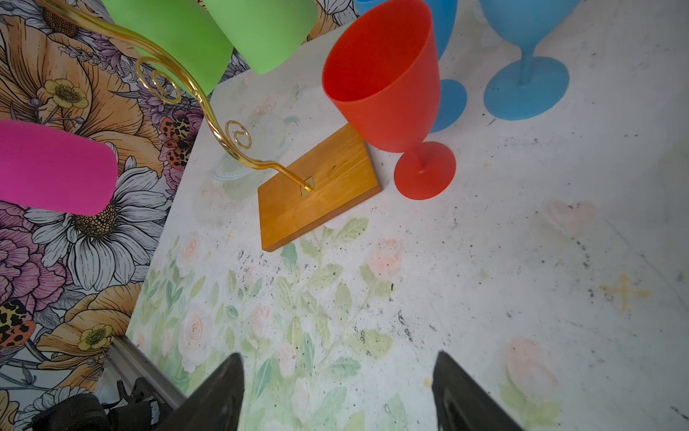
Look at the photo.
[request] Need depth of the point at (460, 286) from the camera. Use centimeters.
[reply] 24.9 centimeters.
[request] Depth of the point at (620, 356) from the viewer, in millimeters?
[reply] 181 millimeters.
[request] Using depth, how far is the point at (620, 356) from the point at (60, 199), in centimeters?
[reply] 49.1 centimeters.
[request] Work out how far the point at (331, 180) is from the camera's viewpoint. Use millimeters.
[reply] 356 millimeters.
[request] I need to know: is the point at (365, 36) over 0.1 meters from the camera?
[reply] Yes.
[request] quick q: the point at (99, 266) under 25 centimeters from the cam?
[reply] No.
